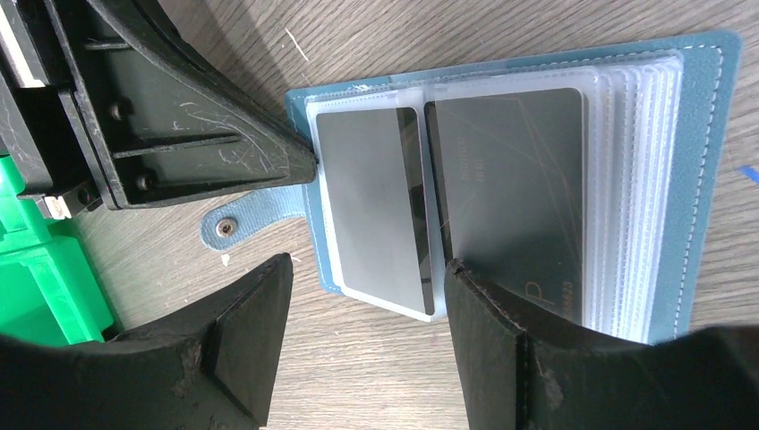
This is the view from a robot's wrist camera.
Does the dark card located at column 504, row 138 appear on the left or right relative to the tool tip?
With respect to the fingers, the dark card located at column 504, row 138 is located on the right.
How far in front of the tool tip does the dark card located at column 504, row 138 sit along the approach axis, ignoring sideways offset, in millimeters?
The dark card located at column 504, row 138 lies ahead of the gripper tips, along the gripper axis, by 8mm.
